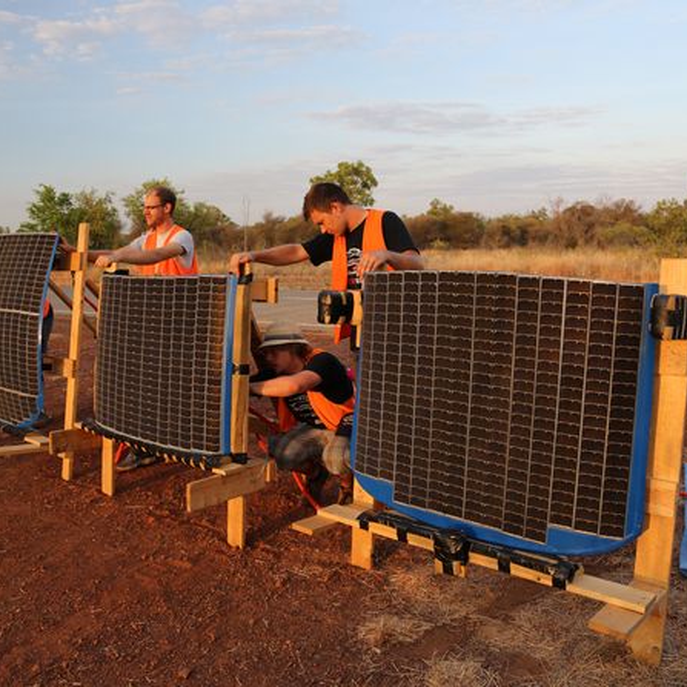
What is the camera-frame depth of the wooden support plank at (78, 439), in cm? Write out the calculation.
Edge pixels: (49, 443), (101, 438)
Physical size across the line of sight ≈ 34.0 cm
Size in the image = sqrt((101 - 49)^2 + (443 - 438)^2) = 52 px
Focal length ≈ 800 px
Depth = focal length * physical size / size in the image = 800 * 34.0 / 52 = 523.1 cm
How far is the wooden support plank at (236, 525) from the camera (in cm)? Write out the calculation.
Edge pixels: (236, 497), (236, 548)
Physical size across the line of sight ≈ 27.8 cm
Size in the image = 548 - 497 = 51 px
Depth = focal length * physical size / size in the image = 800 * 27.8 / 51 = 436.1 cm
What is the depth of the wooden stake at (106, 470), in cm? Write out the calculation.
Edge pixels: (108, 438), (108, 496)
Physical size across the line of sight ≈ 37.0 cm
Size in the image = 496 - 438 = 58 px
Depth = focal length * physical size / size in the image = 800 * 37.0 / 58 = 510.3 cm
